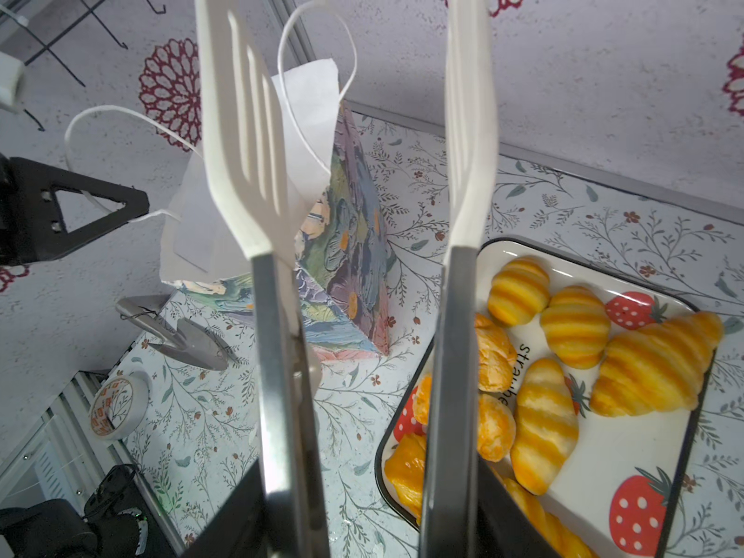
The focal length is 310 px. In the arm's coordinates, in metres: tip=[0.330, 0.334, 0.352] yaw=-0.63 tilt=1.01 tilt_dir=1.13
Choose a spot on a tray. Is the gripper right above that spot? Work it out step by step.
Tray: pixel (613, 449)
Going straight down, the gripper lands at: (450, 456)
Gap right in the image ≈ 0.171 m
Gap up in the image ≈ 0.003 m
Image right, in the arm's axes = (cos(yaw), sin(yaw)) = (cos(-0.63), sin(-0.63)) = (0.808, -0.589)
Image up, in the arm's axes = (-sin(yaw), cos(yaw)) = (0.589, 0.808)
Move = gap right * image right + gap up * image up = 0.171 * (0.808, -0.589) + 0.003 * (0.589, 0.808) = (0.140, -0.098) m
Goal = tip + move = (0.330, 0.334) + (0.140, -0.098) = (0.470, 0.236) m
Distance to move = sqrt(0.140^2 + (-0.098)^2) = 0.171 m
Lined up (within 0.02 m)? 0.171 >= 0.02, so no
